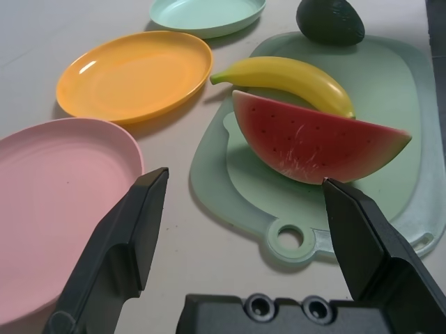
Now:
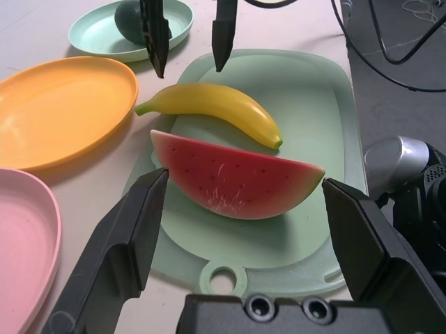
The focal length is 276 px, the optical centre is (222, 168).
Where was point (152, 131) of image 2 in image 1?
[234, 92]
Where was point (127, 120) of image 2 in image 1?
[201, 89]
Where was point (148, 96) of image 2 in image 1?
[221, 68]
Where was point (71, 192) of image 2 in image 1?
[149, 147]
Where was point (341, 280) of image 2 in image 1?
[413, 252]
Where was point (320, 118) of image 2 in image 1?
[396, 100]
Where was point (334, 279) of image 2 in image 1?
hidden
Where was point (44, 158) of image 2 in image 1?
[126, 116]
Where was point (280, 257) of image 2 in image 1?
hidden
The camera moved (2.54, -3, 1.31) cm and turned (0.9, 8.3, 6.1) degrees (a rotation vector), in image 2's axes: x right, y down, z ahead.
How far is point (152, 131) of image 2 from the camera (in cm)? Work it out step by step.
Same point in image 1: (234, 92)
Lens distortion: small
Corrected for the turn = (234, 92) rotated by (-0.9, -8.3, -6.1) degrees = (186, 97)
Shift in x = 186 − 152 = 34 px
Pixels from centre = 186 − 222 = -36 px
Depth = (focal length × move right − pixels from centre × move ahead) / shift = (276 × 2.54 − (-36) × 1.31) / 34 = (701.04 − (-47.16)) / 34 = 748.2 / 34 = 22.0 cm
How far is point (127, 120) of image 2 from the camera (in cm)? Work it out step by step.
Same point in image 1: (201, 89)
Lens distortion: small
Corrected for the turn = (201, 89) rotated by (-0.9, -8.3, -6.1) degrees = (152, 97)
Shift in x = 152 − 127 = 25 px
Pixels from centre = 152 − 222 = -70 px
Depth = (focal length × move right − pixels from centre × move ahead) / shift = (276 × 2.54 − (-70) × 1.31) / 25 = (701.04 − (-91.7)) / 25 = 792.74 / 25 = 31.7 cm
